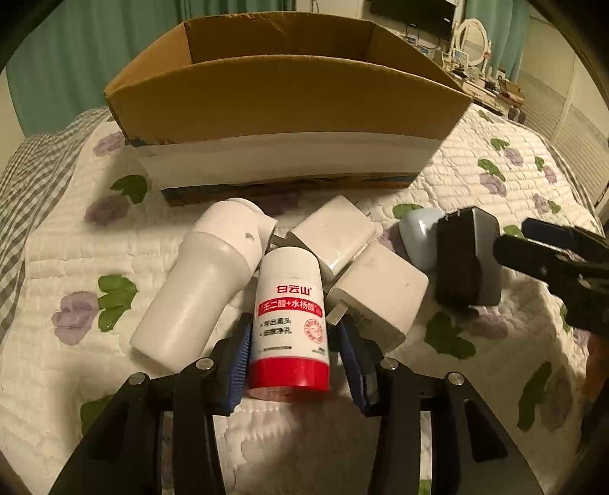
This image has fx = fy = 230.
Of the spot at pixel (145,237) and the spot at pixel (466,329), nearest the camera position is the spot at pixel (466,329).
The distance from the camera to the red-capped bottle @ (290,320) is 3.8 inches.
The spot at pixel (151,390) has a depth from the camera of 2.5 inches.
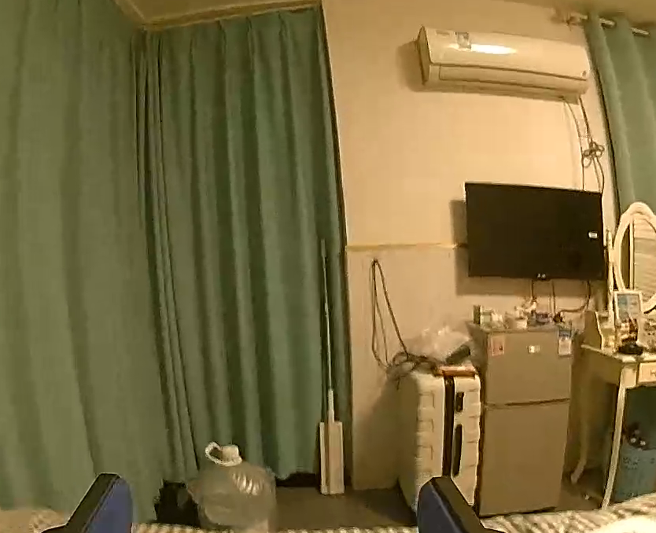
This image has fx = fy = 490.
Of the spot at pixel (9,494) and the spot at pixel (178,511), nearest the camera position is the spot at pixel (9,494).
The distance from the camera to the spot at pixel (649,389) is 79.4 inches.
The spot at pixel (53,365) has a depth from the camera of 51.4 inches.
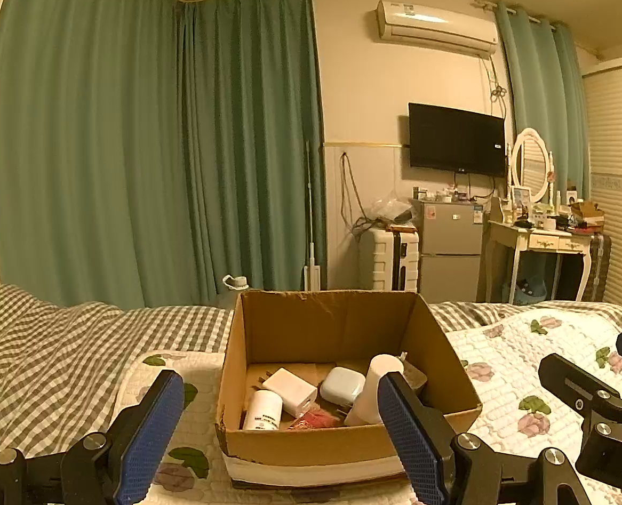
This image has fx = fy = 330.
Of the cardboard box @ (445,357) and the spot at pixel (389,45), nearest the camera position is the cardboard box @ (445,357).
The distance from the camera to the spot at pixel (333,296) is 14.9 inches.
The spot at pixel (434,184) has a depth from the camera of 81.9 inches.
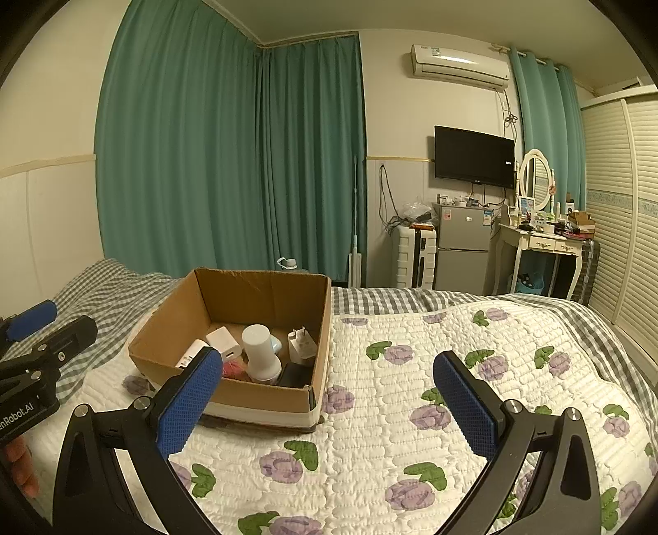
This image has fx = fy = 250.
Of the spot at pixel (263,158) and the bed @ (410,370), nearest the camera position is the bed @ (410,370).
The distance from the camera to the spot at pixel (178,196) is 46.6 inches.
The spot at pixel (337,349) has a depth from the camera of 14.7 inches.
